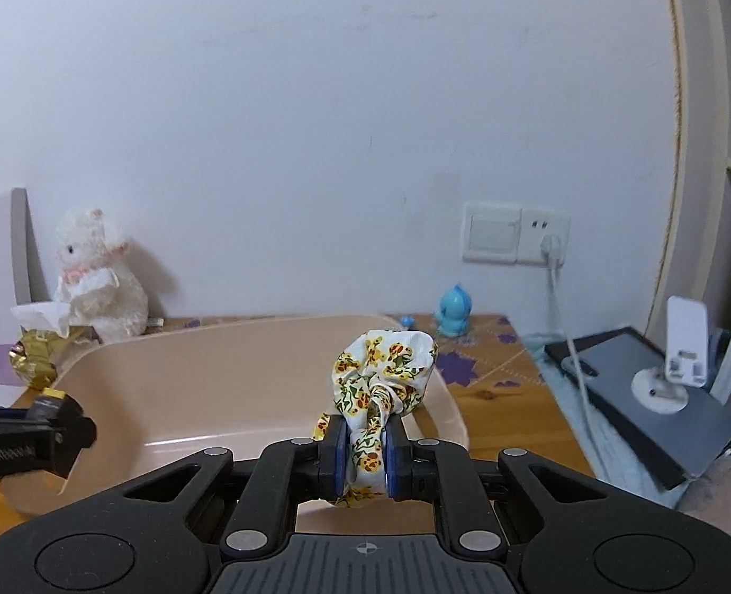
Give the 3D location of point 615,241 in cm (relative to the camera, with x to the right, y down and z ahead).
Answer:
(40.0, -9.9, 54.3)

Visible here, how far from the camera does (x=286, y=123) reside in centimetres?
49.0

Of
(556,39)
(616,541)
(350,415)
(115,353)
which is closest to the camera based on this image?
(616,541)

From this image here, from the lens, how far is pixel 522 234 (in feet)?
1.773

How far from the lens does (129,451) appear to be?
0.302 m

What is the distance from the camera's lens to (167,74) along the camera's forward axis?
1.477ft

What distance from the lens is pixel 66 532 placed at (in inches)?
1.74

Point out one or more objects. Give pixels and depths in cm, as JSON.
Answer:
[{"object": "scrunchie", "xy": [384, 369], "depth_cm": 13.5}]

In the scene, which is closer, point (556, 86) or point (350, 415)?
point (350, 415)

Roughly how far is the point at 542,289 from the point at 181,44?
0.654 metres

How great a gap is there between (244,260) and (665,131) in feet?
2.305

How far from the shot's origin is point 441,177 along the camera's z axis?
1.699 ft

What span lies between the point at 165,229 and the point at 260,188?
0.166m

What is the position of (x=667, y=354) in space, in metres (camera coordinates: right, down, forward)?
(0.364, 0.060, 0.372)

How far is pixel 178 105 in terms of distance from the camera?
0.471 metres

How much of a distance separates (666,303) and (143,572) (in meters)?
0.767

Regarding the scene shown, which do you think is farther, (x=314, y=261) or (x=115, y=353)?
(x=314, y=261)

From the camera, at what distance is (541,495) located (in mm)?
65
